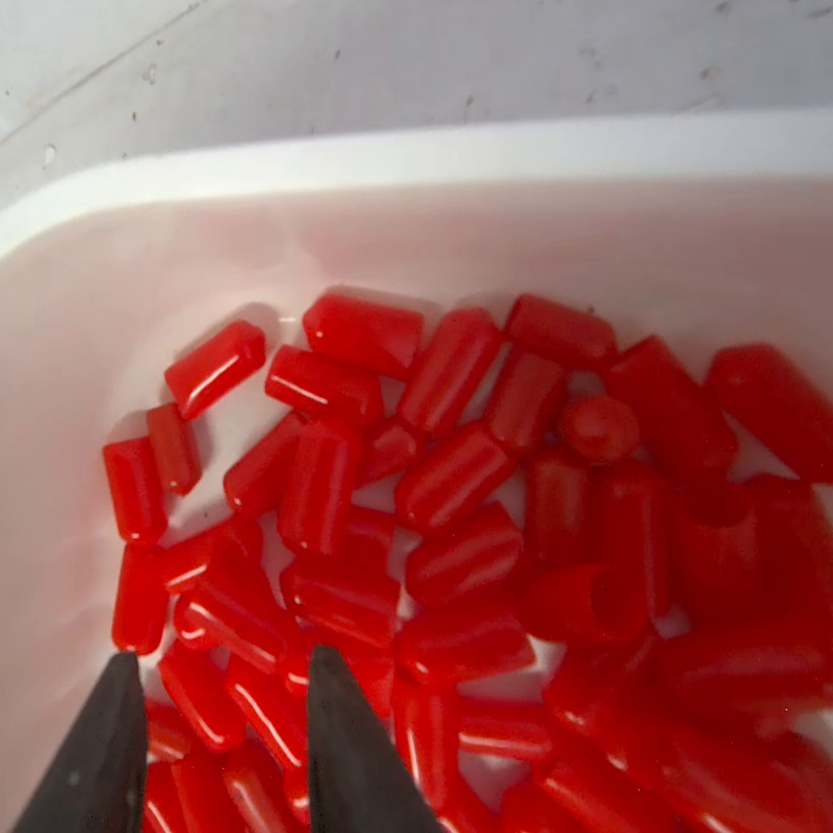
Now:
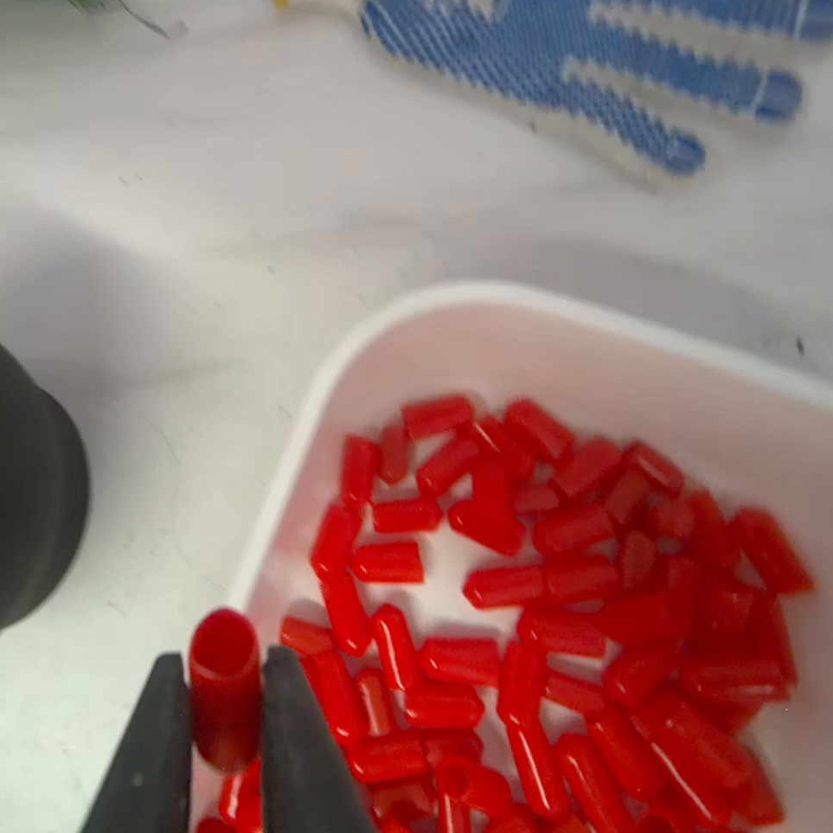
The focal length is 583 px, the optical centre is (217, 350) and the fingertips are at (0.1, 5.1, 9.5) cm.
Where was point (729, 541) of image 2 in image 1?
[712, 418]
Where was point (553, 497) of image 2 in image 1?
[407, 438]
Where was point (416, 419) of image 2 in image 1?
[185, 384]
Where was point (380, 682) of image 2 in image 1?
[255, 770]
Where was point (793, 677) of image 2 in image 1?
out of view
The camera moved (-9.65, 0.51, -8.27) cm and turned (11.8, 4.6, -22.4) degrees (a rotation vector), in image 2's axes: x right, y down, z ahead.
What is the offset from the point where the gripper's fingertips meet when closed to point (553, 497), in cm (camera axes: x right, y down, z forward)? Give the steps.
Match in image 1: (407, 438)
Lens distortion: small
With the camera's turn undone = (407, 438) rotated by (-11.8, -4.6, 22.4) degrees = (295, 622)
Disparity in x = 295 − 553 = -258 px
Pixels from centre = 295 − 217 = 78 px
Depth = (focal length × move right − pixels from centre × move ahead) ÷ disparity = (583 × (-9.65) − 78 × (-8.27)) ÷ (-258) = (-5625.95 − (-645.06)) ÷ (-258) = -4980.89 ÷ (-258) = 19.3 cm
Right of the camera ≈ 11.2 cm
Down from the camera ≈ 4.6 cm
From the fingertips = (right, down, depth) − fingertips = (11.2, 4.6, 19.3) − (0.1, 5.1, 9.5) = (11.1, -0.5, 9.8) cm
Between the fingers? no
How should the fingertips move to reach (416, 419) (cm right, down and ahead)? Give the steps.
Match in image 1: (185, 384)
Lens distortion: small
With the camera's turn undone = (185, 384) rotated by (-11.8, -4.6, 22.4) degrees = (102, 480)
Disparity in x = 102 − 416 = -314 px
Pixels from centre = 102 − 217 = -115 px
Depth = (focal length × move right − pixels from centre × move ahead) ÷ disparity = (583 × (-9.65) − (-115) × (-8.27)) ÷ (-314) = (-5625.95 − 951.05) ÷ (-314) = -6577 ÷ (-314) = 20.9 cm
Right of the camera ≈ 7.2 cm
Down from the camera ≈ 2.3 cm
From the fingertips = (right, down, depth) − fingertips = (7.2, 2.3, 20.9) − (0.1, 5.1, 9.5) = (7.1, -2.8, 11.4) cm
Between the fingers? no
